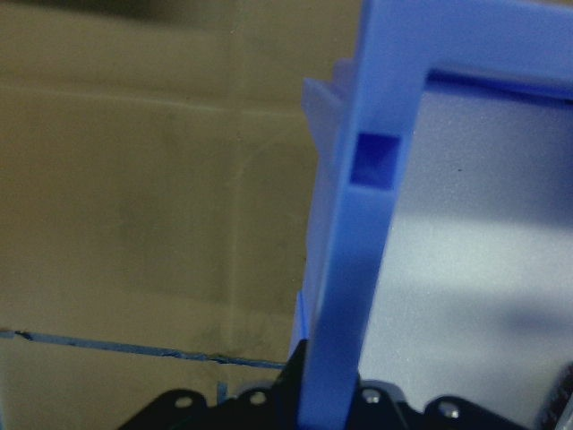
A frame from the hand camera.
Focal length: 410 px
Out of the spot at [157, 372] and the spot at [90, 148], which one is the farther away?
I'd go with the spot at [157, 372].
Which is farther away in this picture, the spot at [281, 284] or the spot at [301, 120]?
The spot at [281, 284], it's more distant.
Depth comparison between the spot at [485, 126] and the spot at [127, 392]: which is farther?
The more distant is the spot at [127, 392].
